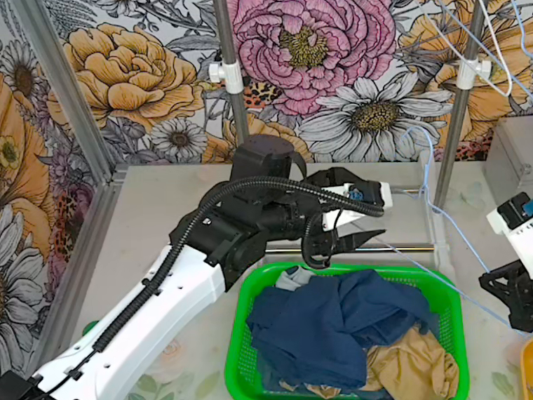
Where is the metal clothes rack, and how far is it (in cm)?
(474, 73), 81.6 cm
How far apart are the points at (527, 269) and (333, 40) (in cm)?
63.1
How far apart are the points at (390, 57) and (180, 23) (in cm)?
40.8
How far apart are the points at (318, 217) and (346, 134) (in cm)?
59.5
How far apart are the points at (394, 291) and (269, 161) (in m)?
0.361
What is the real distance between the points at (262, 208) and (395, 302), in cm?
34.0
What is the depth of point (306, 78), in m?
1.093
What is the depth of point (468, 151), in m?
1.258
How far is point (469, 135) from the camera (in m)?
1.218
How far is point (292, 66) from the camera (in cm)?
107.6
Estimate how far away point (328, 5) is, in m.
0.981
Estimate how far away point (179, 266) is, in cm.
52.0
